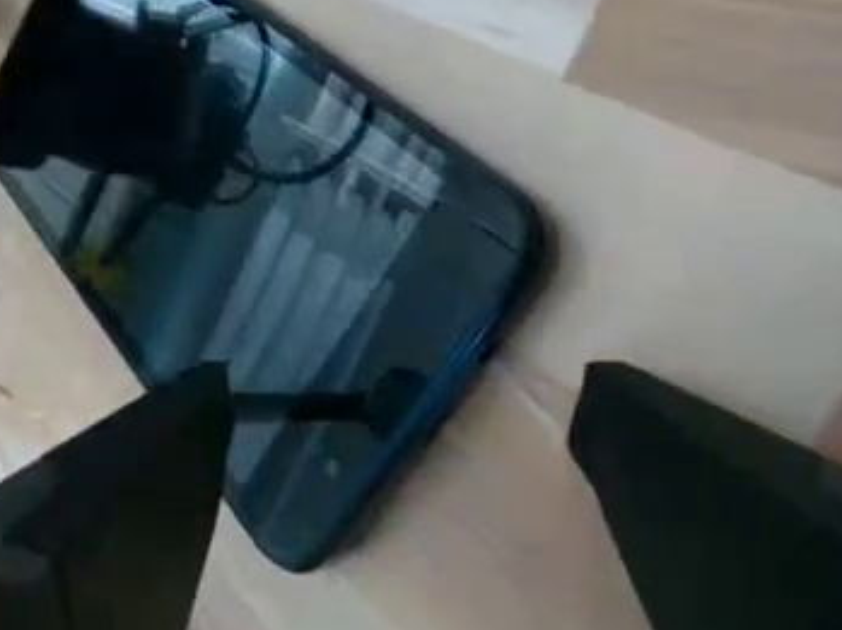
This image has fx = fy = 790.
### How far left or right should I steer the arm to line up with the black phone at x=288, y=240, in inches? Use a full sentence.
I need to move sideways to line up with the black phone at x=288, y=240, and the move is 0.8in to the left.

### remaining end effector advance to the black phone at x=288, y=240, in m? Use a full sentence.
To be level with the black phone at x=288, y=240, the gripper must still advance 0.033m.

